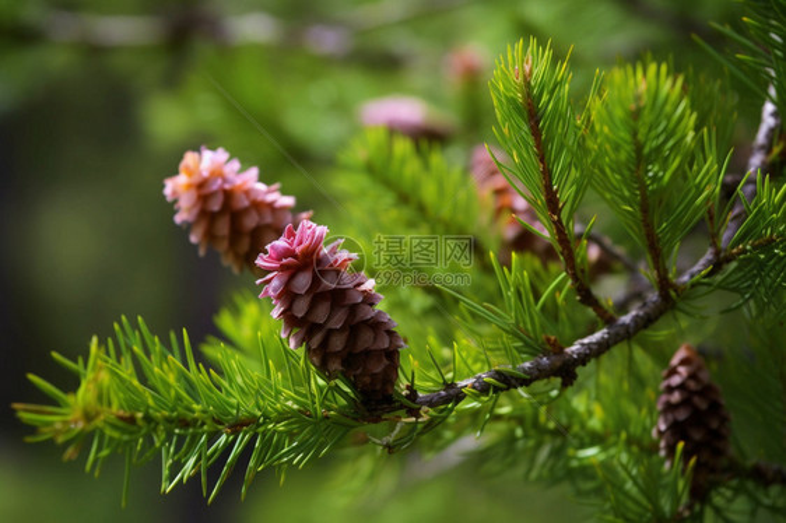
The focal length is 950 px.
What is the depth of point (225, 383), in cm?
19.4
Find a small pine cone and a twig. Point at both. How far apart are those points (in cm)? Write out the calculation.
Small pine cone: at (330, 309), depth: about 18.9 cm
Twig: at (624, 322), depth: about 20.1 cm
Difference across the image: about 6.2 cm
Depth difference = 20.1 - 18.9 = 1.2 cm
Straight-line distance = sqrt(difference across the image^2 + depth difference^2) = sqrt(6.2^2 + 1.2^2) = 6.3 cm
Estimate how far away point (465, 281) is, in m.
0.262
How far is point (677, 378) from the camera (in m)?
0.223
